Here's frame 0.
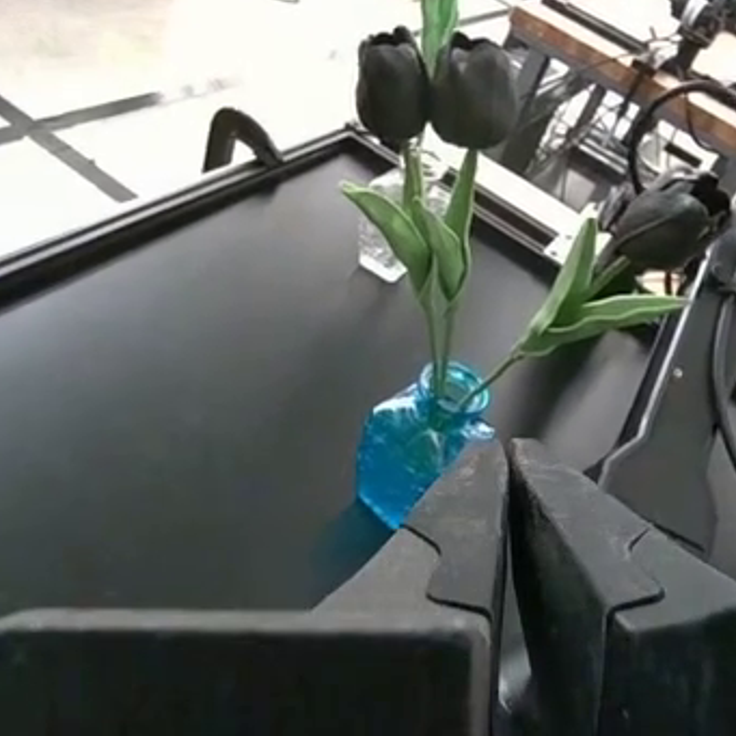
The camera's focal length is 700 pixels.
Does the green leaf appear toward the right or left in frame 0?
Right.

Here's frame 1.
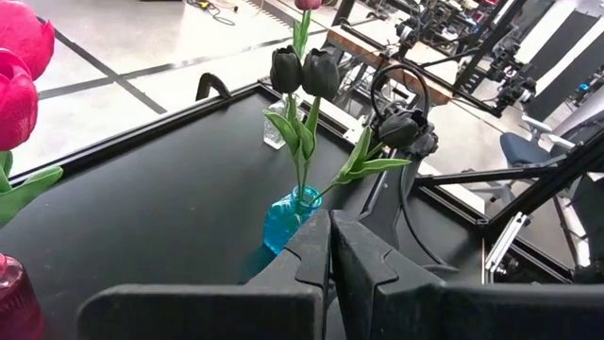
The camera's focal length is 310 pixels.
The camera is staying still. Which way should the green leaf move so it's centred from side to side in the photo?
Right.

